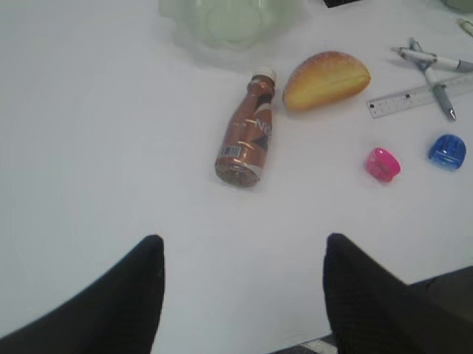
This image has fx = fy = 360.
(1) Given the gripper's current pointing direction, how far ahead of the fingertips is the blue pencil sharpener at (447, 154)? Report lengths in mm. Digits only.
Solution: 325
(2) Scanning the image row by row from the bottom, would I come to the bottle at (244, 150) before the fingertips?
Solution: no
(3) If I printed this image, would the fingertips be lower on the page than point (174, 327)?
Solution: no
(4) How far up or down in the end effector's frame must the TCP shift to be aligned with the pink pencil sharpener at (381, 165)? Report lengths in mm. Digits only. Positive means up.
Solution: -82
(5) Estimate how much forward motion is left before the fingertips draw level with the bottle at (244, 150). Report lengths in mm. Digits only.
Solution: 293
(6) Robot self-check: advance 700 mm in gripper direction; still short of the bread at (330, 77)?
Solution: no
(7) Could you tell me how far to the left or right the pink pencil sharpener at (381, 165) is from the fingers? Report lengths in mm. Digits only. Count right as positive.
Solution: 165
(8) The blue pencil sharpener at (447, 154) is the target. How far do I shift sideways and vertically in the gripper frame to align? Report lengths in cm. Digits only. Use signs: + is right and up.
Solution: [25.3, -7.7]
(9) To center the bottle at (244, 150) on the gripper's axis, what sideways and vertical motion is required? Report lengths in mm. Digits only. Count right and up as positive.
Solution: [3, -61]
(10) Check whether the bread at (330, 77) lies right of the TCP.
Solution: yes
